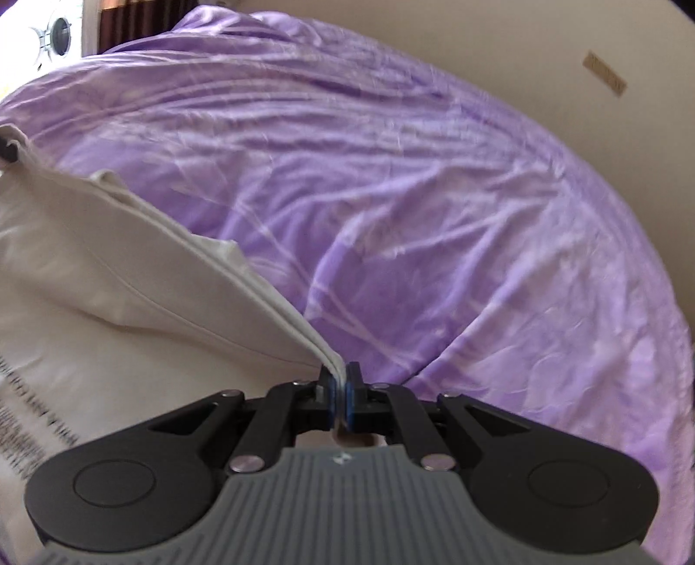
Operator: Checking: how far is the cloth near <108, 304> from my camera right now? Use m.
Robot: Roughly 0.155 meters
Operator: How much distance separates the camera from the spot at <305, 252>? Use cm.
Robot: Roughly 26.8 centimeters
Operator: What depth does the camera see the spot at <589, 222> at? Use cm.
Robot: Roughly 46.9 centimeters
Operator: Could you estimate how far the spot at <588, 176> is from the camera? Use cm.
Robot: Roughly 61.7 centimeters
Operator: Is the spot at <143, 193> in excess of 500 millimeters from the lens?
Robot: No
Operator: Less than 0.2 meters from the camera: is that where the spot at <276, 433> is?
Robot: Yes
